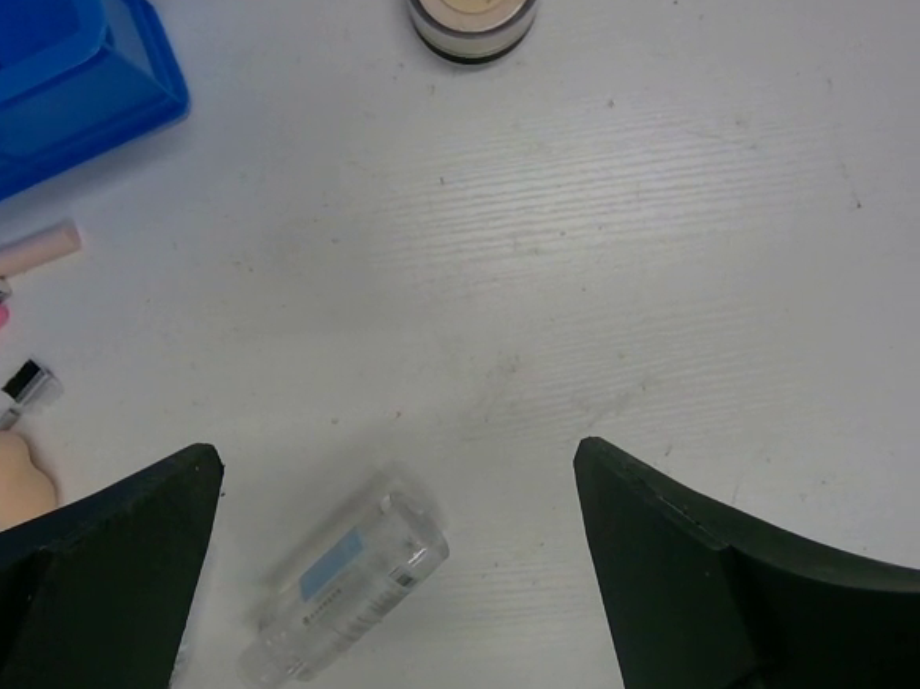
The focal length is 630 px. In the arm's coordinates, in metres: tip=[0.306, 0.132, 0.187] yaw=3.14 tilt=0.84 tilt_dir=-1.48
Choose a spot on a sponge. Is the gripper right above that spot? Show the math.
Sponge: at (2, 467)
Spot straight below the gripper: (441, 398)
Error right in the picture ≈ -0.219 m
Error up in the picture ≈ -0.031 m
Picture right, in the arm's axes = (cos(yaw), sin(yaw)) = (cos(3.14), sin(3.14)) = (-1.000, 0.002)
Picture up, in the arm's axes = (-sin(yaw), cos(yaw)) = (-0.002, -1.000)
Move = error right × picture right + error up × picture up = -0.219 × (-1.000, 0.002) + (-0.031) × (-0.002, -1.000) = (0.219, 0.031) m
Target = tip + move = (0.306, 0.132) + (0.219, 0.031) = (0.525, 0.163) m
Distance to move = √(0.219² + 0.031²) = 0.221 m
Lined up (within 0.02 m)? 0.221 ≥ 0.02, so no
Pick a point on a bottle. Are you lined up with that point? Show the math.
Bottle: at (352, 585)
Spot straight below the gripper: (441, 398)
Error right in the picture ≈ -0.039 m
Error up in the picture ≈ -0.082 m
Picture right, in the arm's axes = (cos(yaw), sin(yaw)) = (cos(3.14), sin(3.14)) = (-1.000, 0.002)
Picture up, in the arm's axes = (-sin(yaw), cos(yaw)) = (-0.002, -1.000)
Move = error right × picture right + error up × picture up = -0.039 × (-1.000, 0.002) + (-0.082) × (-0.002, -1.000) = (0.039, 0.082) m
Target = tip + move = (0.306, 0.132) + (0.039, 0.082) = (0.345, 0.214) m
Distance to move = √(0.039² + 0.082²) = 0.091 m
Lined up (within 0.02 m)? 0.091 ≥ 0.02, so no
